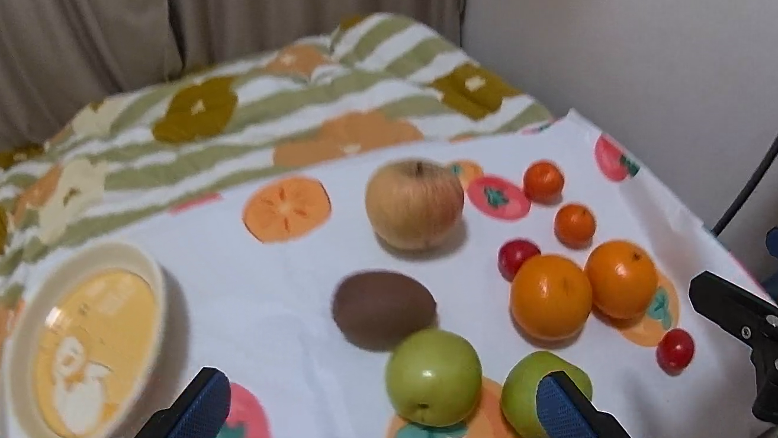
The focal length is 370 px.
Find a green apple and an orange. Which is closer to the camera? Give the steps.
Green apple: pixel (434, 371), depth ≈ 17.8 cm
Orange: pixel (550, 297), depth ≈ 20.6 cm
Comparison: 17.8 < 20.6
Closer to the camera: green apple
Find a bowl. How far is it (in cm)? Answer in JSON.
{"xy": [89, 334], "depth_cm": 23.4}
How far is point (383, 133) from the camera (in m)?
0.67
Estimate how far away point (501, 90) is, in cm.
72.5
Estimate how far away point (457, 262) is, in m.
0.28
